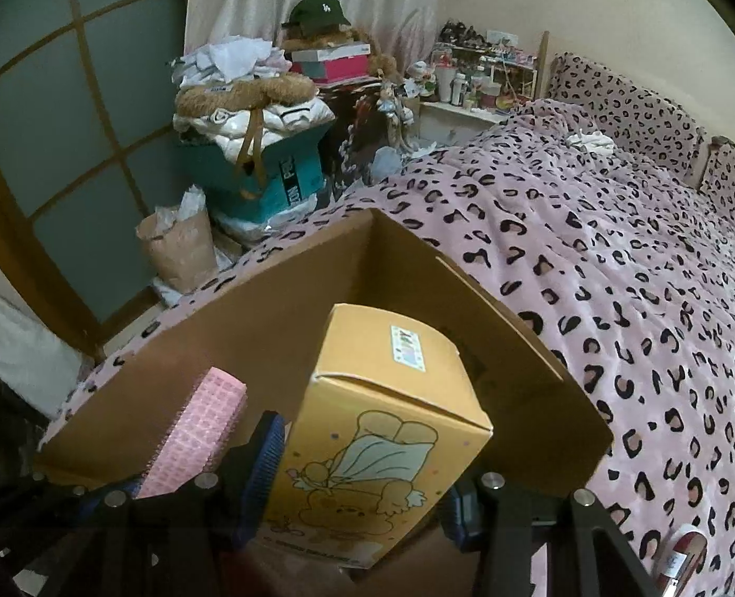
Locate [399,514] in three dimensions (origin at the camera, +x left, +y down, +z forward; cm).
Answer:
(-1.0, 5.9, 7.5)

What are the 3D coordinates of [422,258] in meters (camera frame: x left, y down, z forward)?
(-0.024, -0.017, 0.138)

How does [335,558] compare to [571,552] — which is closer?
[571,552]

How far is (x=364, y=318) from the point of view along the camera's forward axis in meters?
0.098

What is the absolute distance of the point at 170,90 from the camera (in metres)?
0.787

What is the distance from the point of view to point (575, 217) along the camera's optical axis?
0.466 metres

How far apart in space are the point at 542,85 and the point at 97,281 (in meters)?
2.079

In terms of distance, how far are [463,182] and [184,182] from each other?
1.003 meters

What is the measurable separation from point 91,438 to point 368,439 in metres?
0.153

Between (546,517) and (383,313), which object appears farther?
(383,313)

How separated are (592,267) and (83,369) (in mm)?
1345

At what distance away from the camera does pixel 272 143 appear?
71.4 cm

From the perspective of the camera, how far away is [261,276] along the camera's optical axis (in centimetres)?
13.4

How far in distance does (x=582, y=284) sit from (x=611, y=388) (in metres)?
0.147

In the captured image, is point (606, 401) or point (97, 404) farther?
point (606, 401)

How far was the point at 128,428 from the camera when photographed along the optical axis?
126mm

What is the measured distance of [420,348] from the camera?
0.092 m

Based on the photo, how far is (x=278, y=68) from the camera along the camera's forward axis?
27.70 inches

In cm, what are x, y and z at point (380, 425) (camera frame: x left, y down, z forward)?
(-0.3, 2.7, 6.5)

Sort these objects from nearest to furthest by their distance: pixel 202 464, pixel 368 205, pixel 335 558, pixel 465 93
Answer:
pixel 335 558, pixel 202 464, pixel 368 205, pixel 465 93

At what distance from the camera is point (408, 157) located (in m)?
1.336

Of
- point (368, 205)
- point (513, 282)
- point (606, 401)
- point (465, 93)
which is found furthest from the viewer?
point (465, 93)

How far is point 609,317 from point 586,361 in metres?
0.092
